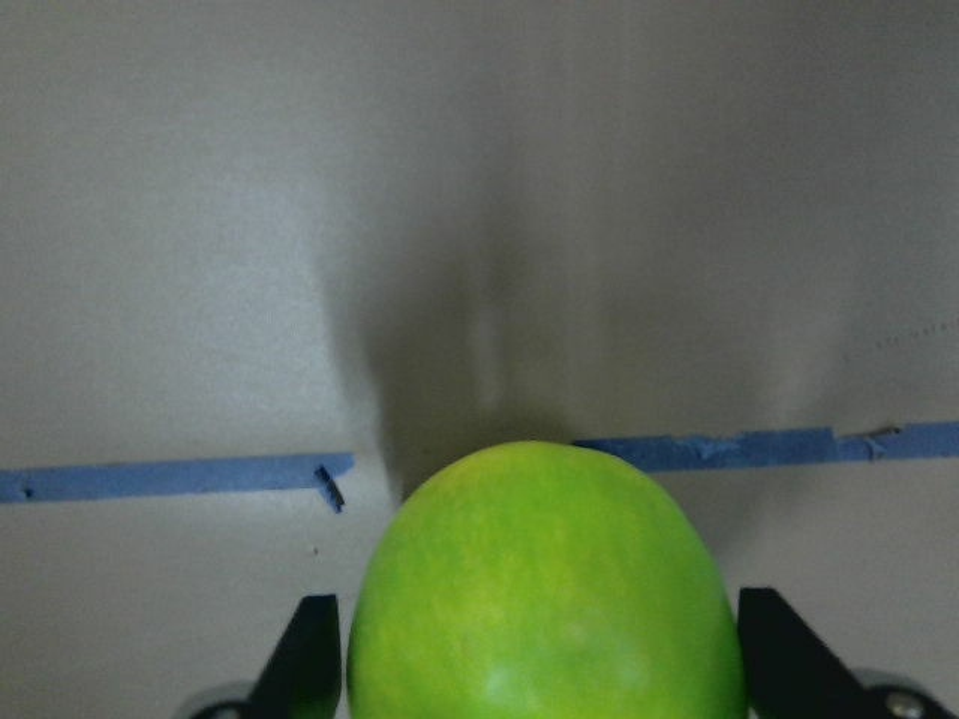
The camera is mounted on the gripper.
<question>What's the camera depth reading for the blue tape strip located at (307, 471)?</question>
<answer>16.4 centimetres</answer>
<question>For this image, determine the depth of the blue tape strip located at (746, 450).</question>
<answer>15.9 centimetres</answer>
